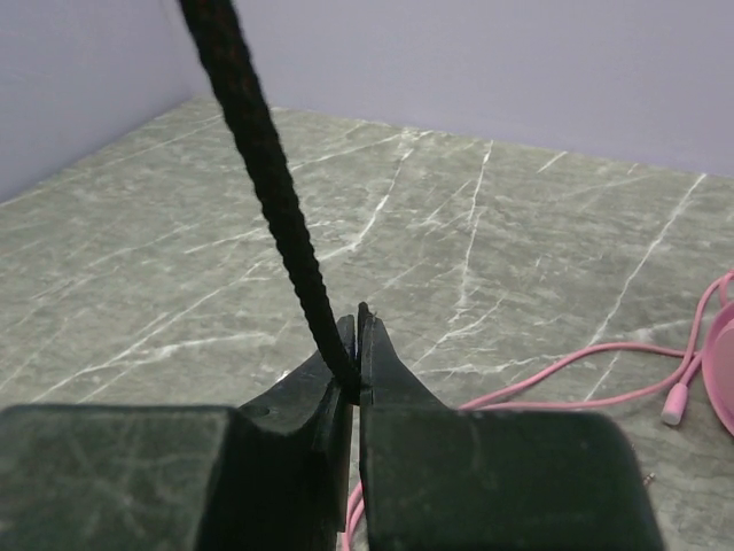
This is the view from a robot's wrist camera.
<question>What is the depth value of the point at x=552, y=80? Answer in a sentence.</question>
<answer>The range from the camera to the point at x=552, y=80 is 20.6 in.</answer>
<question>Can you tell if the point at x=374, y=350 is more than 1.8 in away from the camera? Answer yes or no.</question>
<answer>Yes.</answer>
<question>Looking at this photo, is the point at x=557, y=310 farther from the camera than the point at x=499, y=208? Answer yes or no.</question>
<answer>No.</answer>
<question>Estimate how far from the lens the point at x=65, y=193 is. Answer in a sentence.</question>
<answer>Seen from the camera, the point at x=65, y=193 lies at a depth of 22.9 in.</answer>
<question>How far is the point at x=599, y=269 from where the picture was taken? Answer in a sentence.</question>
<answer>The camera sees the point at x=599, y=269 at a depth of 15.9 in.</answer>
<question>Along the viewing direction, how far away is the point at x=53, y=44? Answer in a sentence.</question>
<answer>Looking through the camera, the point at x=53, y=44 is about 23.5 in away.</answer>
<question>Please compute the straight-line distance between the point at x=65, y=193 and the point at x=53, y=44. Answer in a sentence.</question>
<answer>The distance from the point at x=65, y=193 to the point at x=53, y=44 is 8.0 in.</answer>
